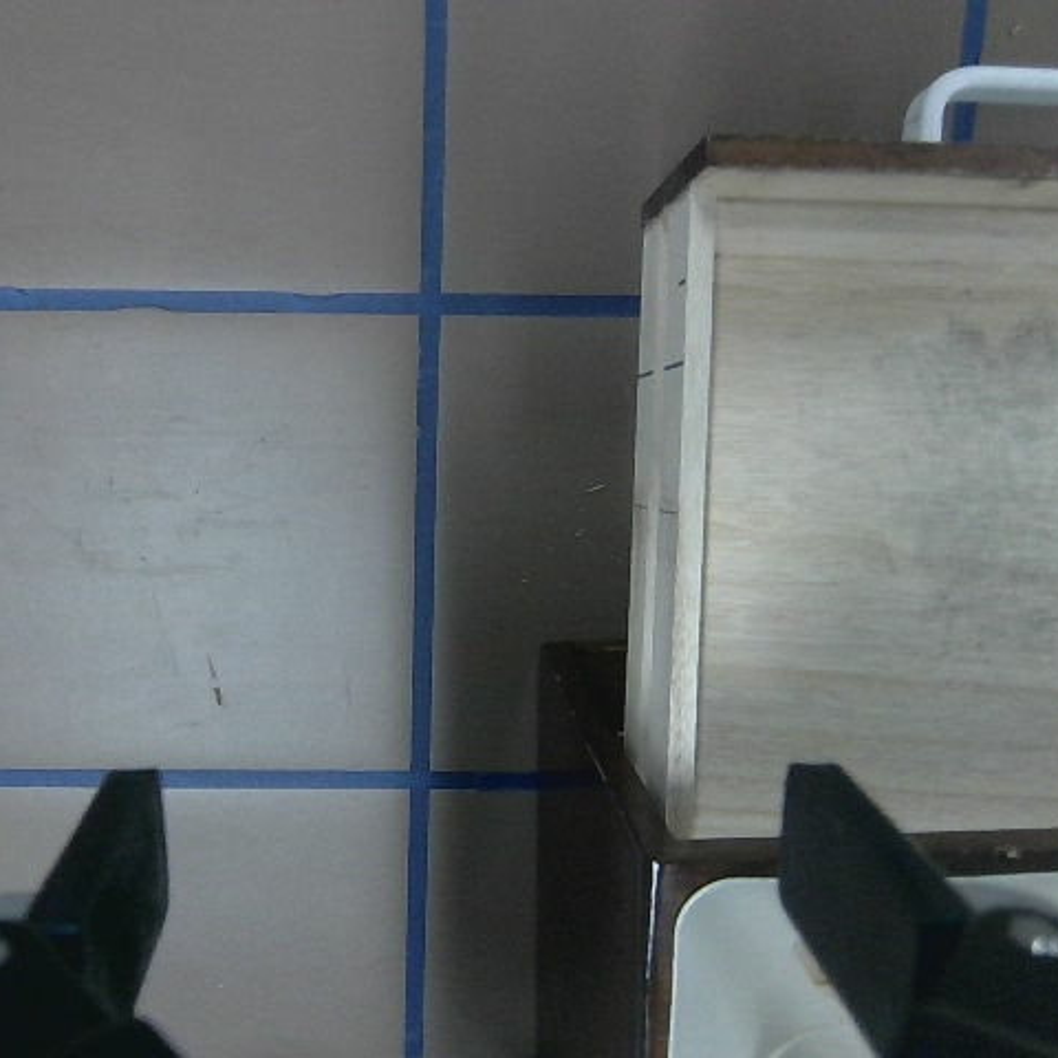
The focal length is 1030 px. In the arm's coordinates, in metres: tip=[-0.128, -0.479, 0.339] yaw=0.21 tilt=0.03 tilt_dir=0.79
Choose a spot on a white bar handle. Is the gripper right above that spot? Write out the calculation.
White bar handle: pixel (1021, 87)
Where the gripper would land: (420, 473)
Offset right in the image ≈ 0.196 m
Offset up in the image ≈ 0.143 m
Image right, in the arm's axes = (cos(yaw), sin(yaw)) = (cos(0.21), sin(0.21)) = (0.978, 0.208)
Image up, in the arm's axes = (-sin(yaw), cos(yaw)) = (-0.208, 0.978)
Move = offset right × image right + offset up × image up = 0.196 × (0.978, 0.208) + 0.143 × (-0.208, 0.978) = (0.162, 0.181) m
Target = tip + move = (-0.128, -0.479) + (0.162, 0.181) = (0.034, -0.298) m
Distance to move = √(0.162² + 0.181²) = 0.243 m
Lined up (within 0.02 m)? 0.243 ≥ 0.02, so no
